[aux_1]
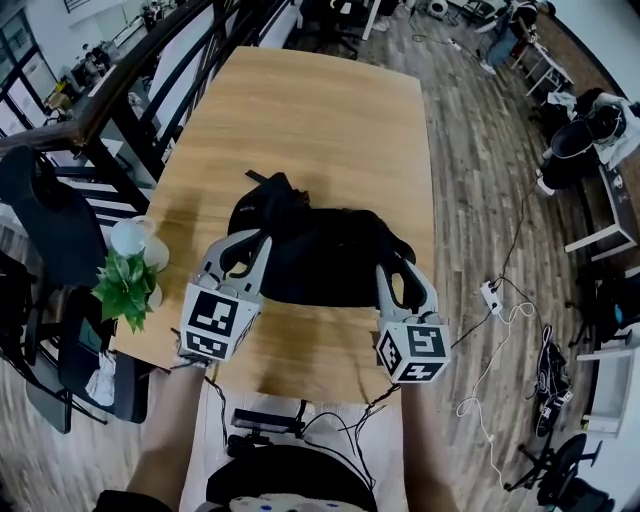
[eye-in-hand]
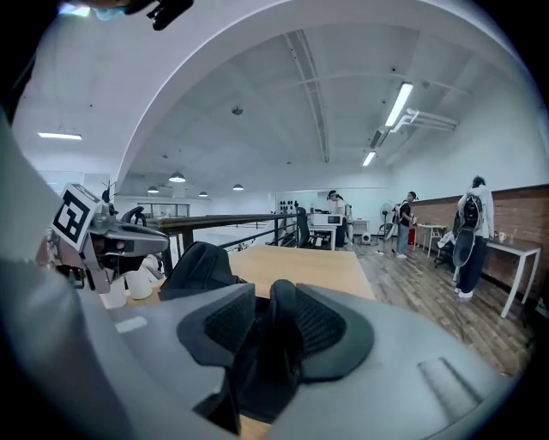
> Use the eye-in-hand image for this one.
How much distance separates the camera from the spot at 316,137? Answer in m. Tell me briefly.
It's 3.89 m away.
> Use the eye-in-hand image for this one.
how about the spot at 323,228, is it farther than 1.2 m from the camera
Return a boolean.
True
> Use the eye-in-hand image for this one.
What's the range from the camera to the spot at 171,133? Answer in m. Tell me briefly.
Roughly 3.00 m from the viewpoint.
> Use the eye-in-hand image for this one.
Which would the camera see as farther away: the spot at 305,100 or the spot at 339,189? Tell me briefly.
The spot at 339,189 sits farther back.
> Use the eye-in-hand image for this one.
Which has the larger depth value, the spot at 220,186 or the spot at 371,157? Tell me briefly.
That's the spot at 220,186.
